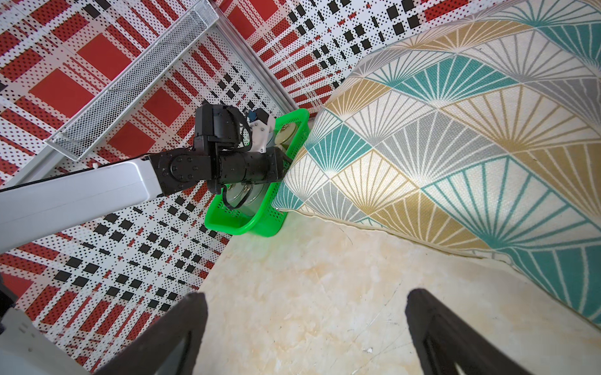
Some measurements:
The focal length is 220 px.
(1) how far away is the spot at [427, 124] from the camera in this shot
[A] 218 millimetres
[B] 138 millimetres
Solution: A
(2) how far away is the spot at [54, 62] from the camera in this shot
[A] 445 millimetres
[B] 242 millimetres
Solution: A
(3) how far away is the spot at [357, 186] from the camera in this shot
[A] 260 millimetres
[B] 392 millimetres
[C] 592 millimetres
[D] 172 millimetres
Solution: A
